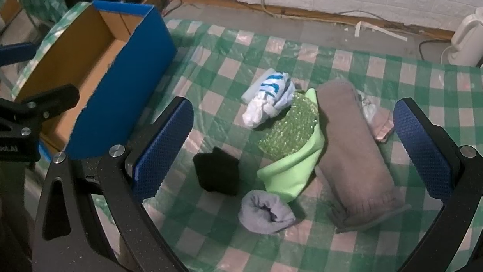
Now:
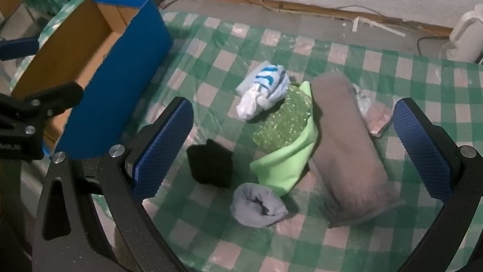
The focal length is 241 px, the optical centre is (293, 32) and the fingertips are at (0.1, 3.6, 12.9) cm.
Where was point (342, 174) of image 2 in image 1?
[348, 180]
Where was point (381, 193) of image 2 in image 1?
[387, 198]
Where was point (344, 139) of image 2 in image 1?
[349, 145]
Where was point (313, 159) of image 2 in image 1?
[319, 166]
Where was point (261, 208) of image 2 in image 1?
[269, 215]
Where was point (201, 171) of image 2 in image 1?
[208, 179]
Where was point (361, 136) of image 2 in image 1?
[366, 142]
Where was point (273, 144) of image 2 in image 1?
[280, 151]
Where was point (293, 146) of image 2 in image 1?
[300, 153]
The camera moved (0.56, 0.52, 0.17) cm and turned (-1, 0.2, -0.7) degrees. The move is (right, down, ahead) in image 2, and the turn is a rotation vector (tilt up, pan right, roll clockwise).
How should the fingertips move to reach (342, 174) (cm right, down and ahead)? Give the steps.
Same point in image 1: (348, 180)
Lens distortion: too large to triangulate
Depth ≈ 22.5 cm
Right of the camera ≈ 5.3 cm
Down from the camera ≈ 15.4 cm
Offset = (right, down, depth) − fingertips = (5.3, 15.4, 22.5) − (0.1, 3.6, 12.9) = (5.2, 11.8, 9.6) cm
Between the fingers? no
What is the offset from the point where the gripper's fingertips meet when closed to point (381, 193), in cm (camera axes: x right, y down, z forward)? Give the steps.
Same point in image 1: (387, 198)
Lens distortion: too large to triangulate
Depth ≈ 19.7 cm
Right of the camera ≈ 9.2 cm
Down from the camera ≈ 16.7 cm
Offset = (right, down, depth) − fingertips = (9.2, 16.7, 19.7) − (0.1, 3.6, 12.9) = (9.1, 13.1, 6.8) cm
Between the fingers? no
